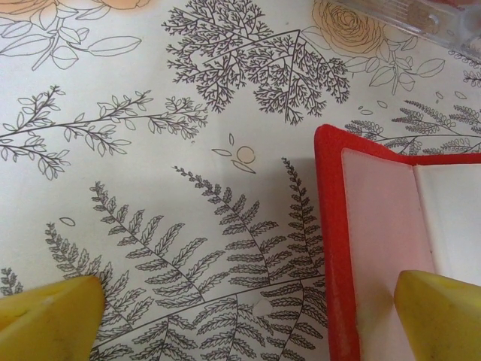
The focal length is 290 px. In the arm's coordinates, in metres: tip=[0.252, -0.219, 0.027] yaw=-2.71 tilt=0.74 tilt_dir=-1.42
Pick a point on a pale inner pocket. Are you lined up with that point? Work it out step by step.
Pale inner pocket: pixel (382, 226)
Where the gripper would land if lowered straight down: (239, 284)
Offset right in the image ≈ 0.043 m
Offset up in the image ≈ 0.019 m
Image right, in the arm's axes = (cos(yaw), sin(yaw)) = (cos(-2.71), sin(-2.71)) = (-0.908, -0.418)
Image up, in the arm's axes = (-sin(yaw), cos(yaw)) = (0.418, -0.908)
Move = offset right × image right + offset up × image up = 0.043 × (-0.908, -0.418) + 0.019 × (0.418, -0.908) = (-0.031, -0.035) m
Goal = tip + move = (0.252, -0.219) + (-0.031, -0.035) = (0.221, -0.254) m
Distance to move = √((-0.031)² + (-0.035)²) = 0.047 m
Lined up (within 0.02 m)? 0.047 ≥ 0.02, so no
